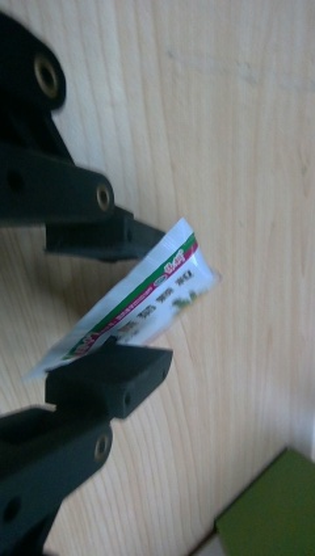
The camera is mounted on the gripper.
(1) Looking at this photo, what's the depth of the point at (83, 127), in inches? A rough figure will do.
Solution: 5 inches.
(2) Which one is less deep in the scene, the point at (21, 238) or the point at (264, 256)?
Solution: The point at (21, 238).
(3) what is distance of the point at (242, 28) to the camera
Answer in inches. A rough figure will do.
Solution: 7 inches.
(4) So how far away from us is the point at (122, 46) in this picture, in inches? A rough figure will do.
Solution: 5 inches.
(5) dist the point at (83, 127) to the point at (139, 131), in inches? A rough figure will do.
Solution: 1 inch.
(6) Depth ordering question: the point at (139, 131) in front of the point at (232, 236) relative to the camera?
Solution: Yes.
